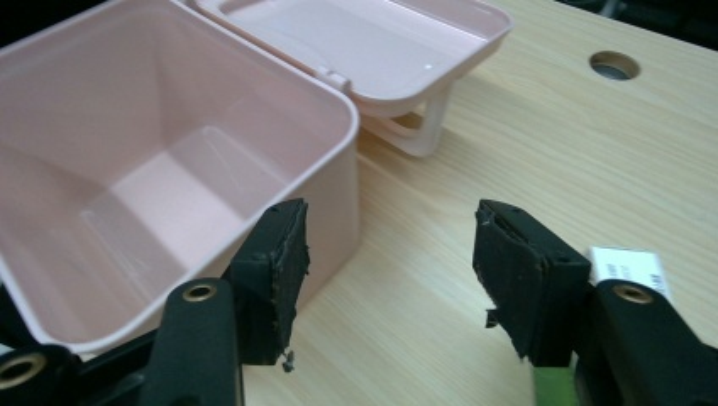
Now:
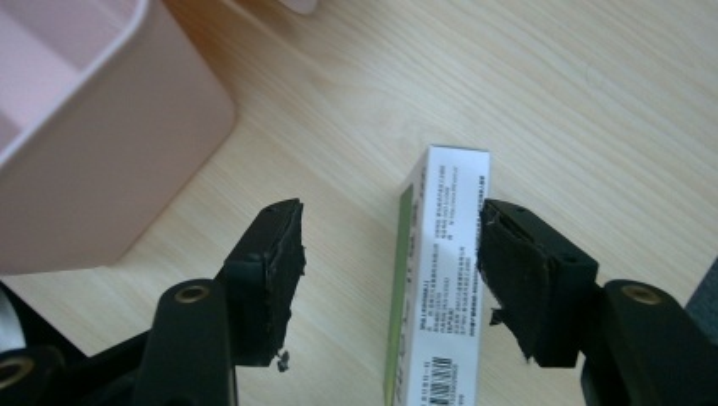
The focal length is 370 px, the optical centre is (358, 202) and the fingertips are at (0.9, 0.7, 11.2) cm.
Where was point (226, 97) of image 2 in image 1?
[358, 220]
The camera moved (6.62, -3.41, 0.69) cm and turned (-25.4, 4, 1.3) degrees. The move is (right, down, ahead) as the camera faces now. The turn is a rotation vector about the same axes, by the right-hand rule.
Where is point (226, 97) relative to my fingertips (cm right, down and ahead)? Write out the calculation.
Match in image 1: (358, 220)
Lens distortion: small
Without the rotation = (358, 220) rotated by (25.4, -4, -1.3) degrees = (329, 48)
Shift in x = 329 - 226 = 103 px
Pixels from centre = 329 - 358 = -29 px
Depth = (focal length × move right - pixels from centre × move ahead) / shift = (370 × 6.62 - (-29) × 0.69) / 103 = (2449.4 - (-20.01)) / 103 = 2469.41 / 103 = 24.0 cm
Right of the camera = (x - centre x) × depth / focal length = (226 - 358) × 24.0 / 370 = -8.6 cm
Down from the camera = (y - centre y) × depth / focal length = (97 - 202) × 24.0 / 370 = -6.8 cm
Offset = (right, down, depth) - fingertips = (-8.6, -6.8, 24.0) - (0.9, 0.7, 11.2) = (-9.5, -7.5, 12.8) cm
Between the fingers? no
